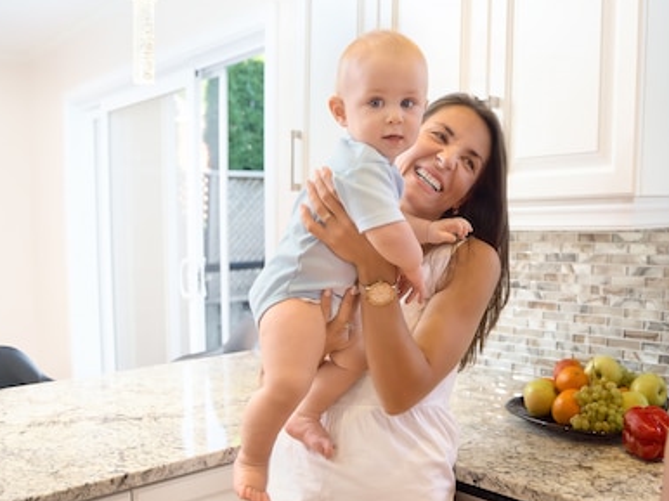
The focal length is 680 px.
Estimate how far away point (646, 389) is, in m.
1.449
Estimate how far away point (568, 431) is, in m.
1.414
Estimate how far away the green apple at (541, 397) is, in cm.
148.7
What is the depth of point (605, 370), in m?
1.505
